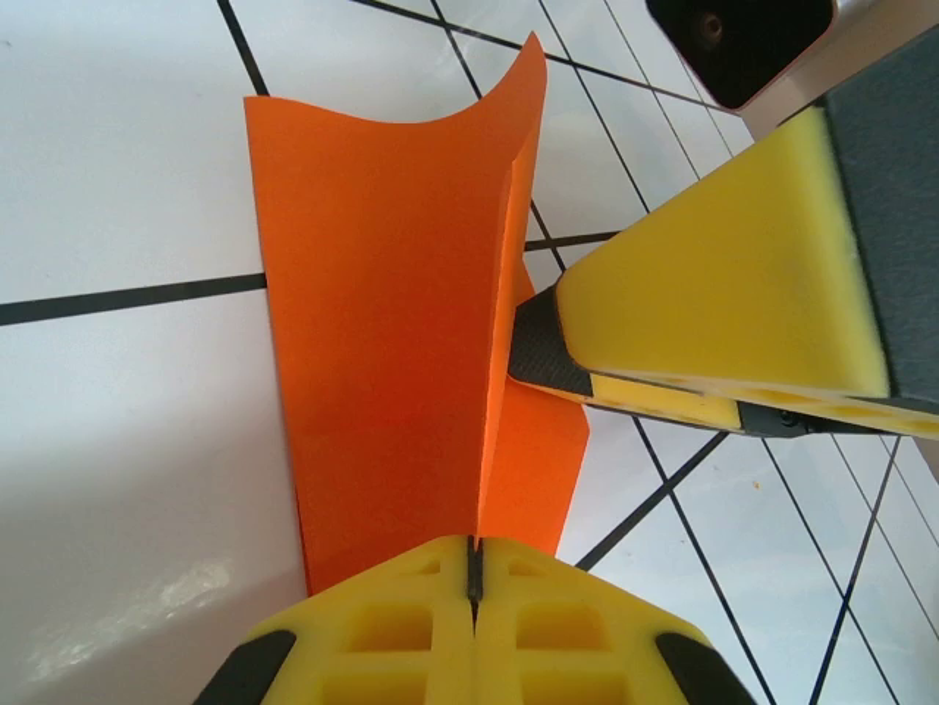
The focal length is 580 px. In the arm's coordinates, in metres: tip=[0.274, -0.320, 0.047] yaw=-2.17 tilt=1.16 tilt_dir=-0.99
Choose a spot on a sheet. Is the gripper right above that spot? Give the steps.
Sheet: at (389, 338)
Spot straight below the gripper: (352, 596)
Gap right in the picture ≈ 0.000 m
Gap up in the picture ≈ 0.059 m
Picture right, in the arm's axes = (cos(yaw), sin(yaw)) = (cos(-2.17), sin(-2.17)) = (-0.564, -0.826)
Picture up, in the arm's axes = (-sin(yaw), cos(yaw)) = (0.826, -0.564)
Move = gap right * picture right + gap up * picture up = 0.000 * (-0.564, -0.826) + 0.059 * (0.826, -0.564) = (0.049, -0.033) m
Target = tip + move = (0.274, -0.320) + (0.049, -0.033) = (0.323, -0.353) m
Length of the move = sqrt(0.049^2 + (-0.033)^2) = 0.059 m
Lined up (within 0.02 m)? 0.059 >= 0.02, so no
